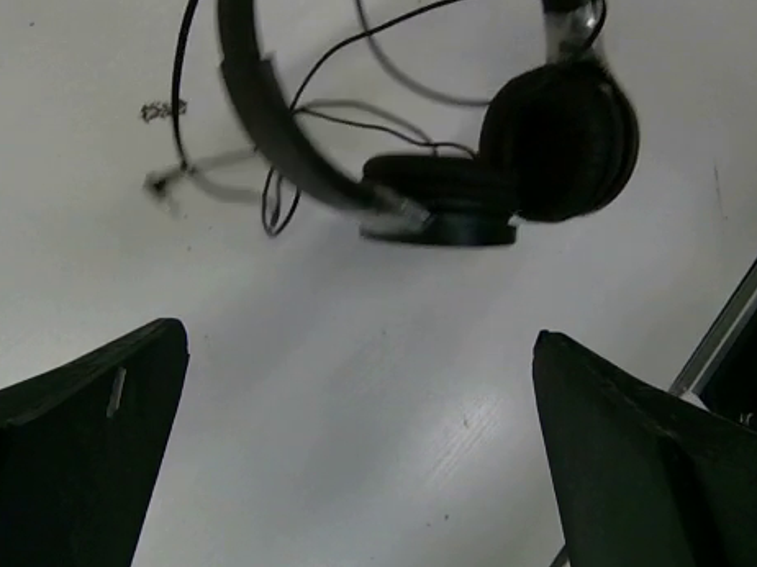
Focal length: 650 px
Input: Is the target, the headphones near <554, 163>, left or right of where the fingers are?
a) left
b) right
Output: b) right
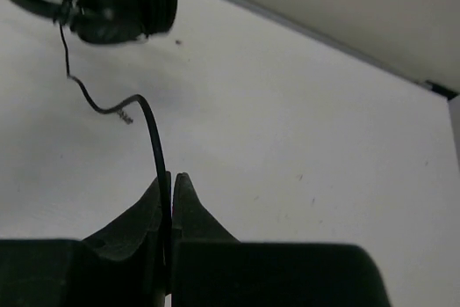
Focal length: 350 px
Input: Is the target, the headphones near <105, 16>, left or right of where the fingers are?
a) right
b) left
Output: b) left
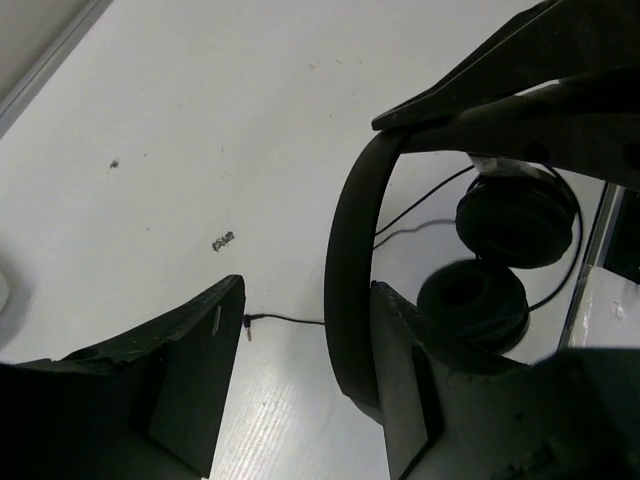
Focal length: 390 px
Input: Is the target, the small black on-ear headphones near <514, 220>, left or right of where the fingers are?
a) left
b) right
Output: b) right
